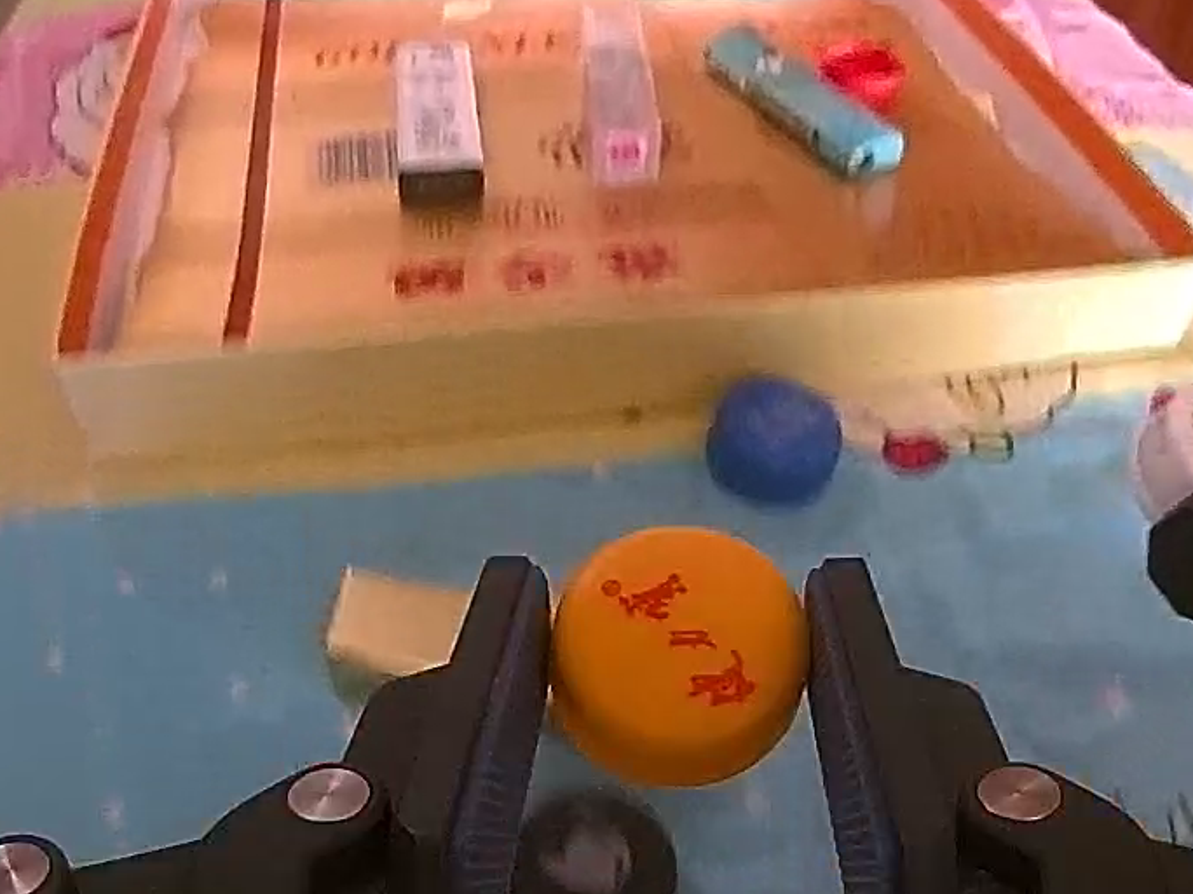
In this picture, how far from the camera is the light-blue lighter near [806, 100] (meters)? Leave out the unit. 0.351
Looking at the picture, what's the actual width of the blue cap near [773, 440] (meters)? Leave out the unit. 0.030
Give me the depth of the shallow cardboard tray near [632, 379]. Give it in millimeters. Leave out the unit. 247
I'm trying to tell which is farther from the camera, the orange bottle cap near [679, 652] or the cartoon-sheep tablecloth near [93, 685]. cartoon-sheep tablecloth
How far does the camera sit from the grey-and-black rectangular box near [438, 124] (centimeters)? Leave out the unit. 31.2
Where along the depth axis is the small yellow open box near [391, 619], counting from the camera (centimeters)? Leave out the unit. 18.9
